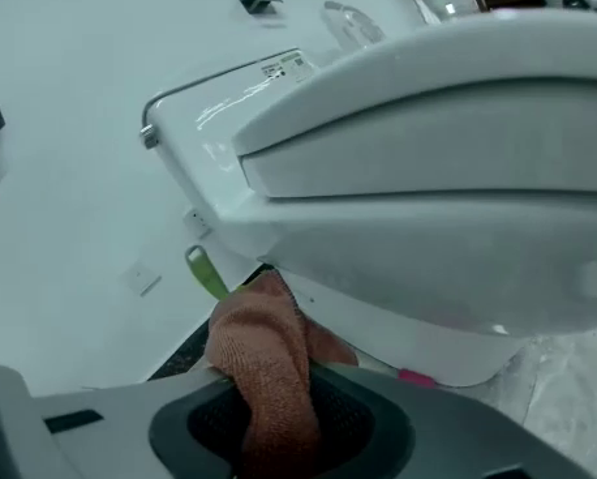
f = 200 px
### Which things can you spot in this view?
I can see a white toilet with its tank, a reddish-brown cloth, a green handle with a hole in its end, a wall outlet, a bit of something pink and parts of a gripper.

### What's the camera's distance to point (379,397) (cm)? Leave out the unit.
5.6

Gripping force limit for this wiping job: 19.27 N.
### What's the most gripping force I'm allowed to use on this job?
19.27 N

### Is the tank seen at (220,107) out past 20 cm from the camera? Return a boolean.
true

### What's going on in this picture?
A gripper is holding a reddish-brown cloth next to a white toilet in a bathroom with pale walls.

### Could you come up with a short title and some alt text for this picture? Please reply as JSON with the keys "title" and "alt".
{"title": "Cloth in the Bathroom", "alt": "A gripper holds a reddish-brown cloth beside a white toilet, with a green handle near the wall."}

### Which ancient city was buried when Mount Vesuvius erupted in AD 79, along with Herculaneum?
Pompeii was buried along with Herculaneum in that eruption.

